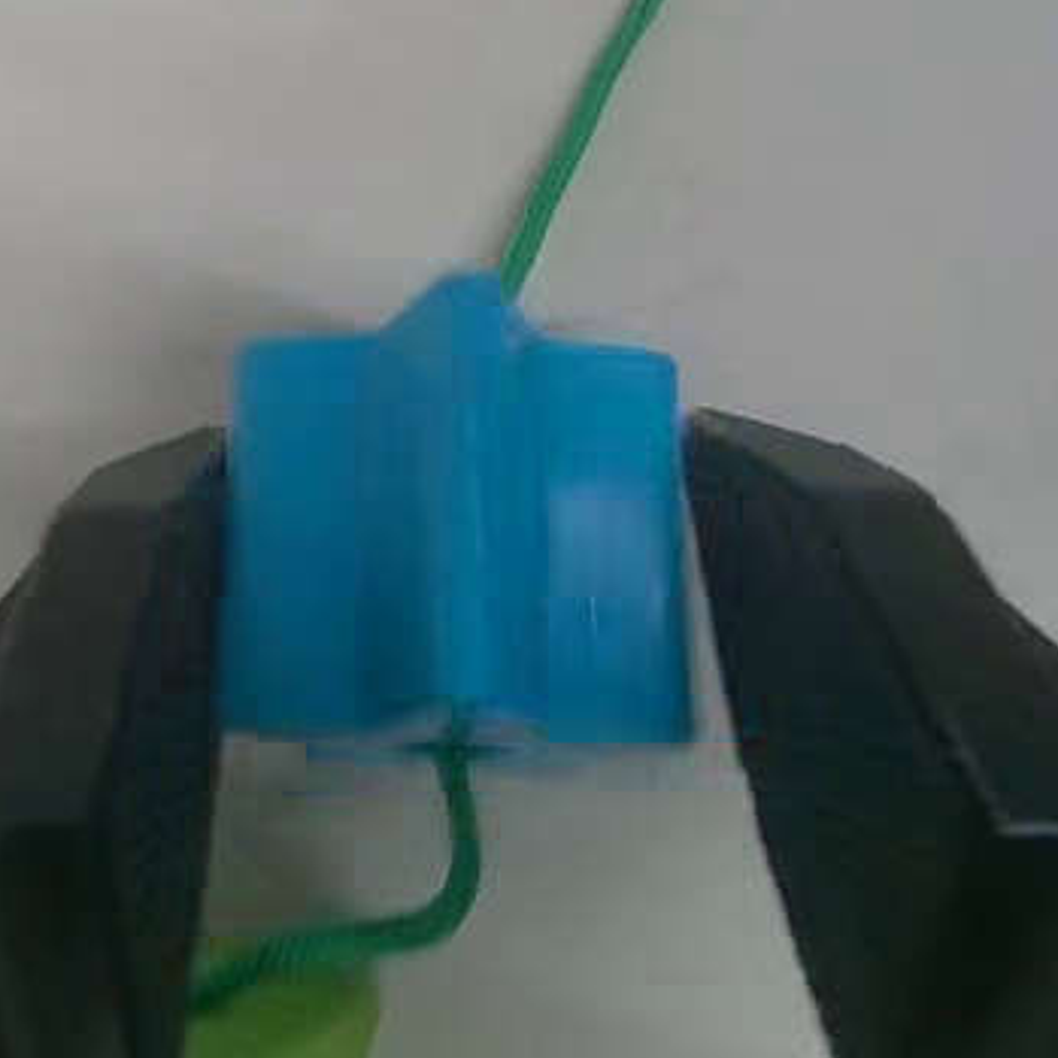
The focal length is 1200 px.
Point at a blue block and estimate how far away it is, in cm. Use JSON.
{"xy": [453, 504], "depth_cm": 7.6}
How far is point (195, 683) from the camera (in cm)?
8.0
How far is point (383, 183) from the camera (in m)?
0.12
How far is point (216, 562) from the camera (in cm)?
8.8
